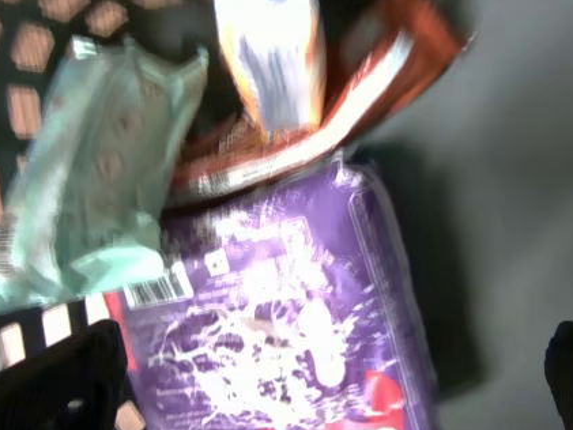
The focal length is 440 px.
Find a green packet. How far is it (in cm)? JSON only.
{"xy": [68, 249], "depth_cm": 15.1}
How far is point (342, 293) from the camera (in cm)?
15.8
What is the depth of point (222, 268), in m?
0.169
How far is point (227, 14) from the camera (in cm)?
13.5
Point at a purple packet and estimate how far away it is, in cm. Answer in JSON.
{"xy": [274, 334], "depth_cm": 16.3}
